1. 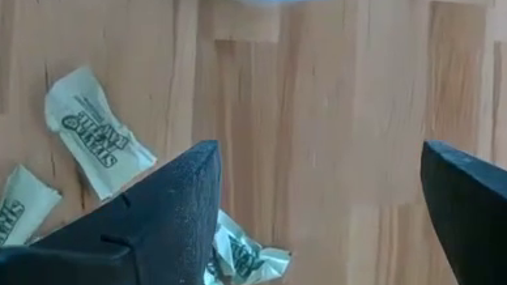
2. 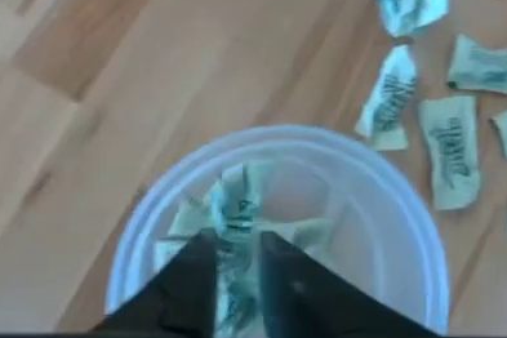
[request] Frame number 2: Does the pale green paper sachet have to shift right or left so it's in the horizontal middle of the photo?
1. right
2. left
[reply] 2.
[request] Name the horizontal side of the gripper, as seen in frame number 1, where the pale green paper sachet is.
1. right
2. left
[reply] 2.
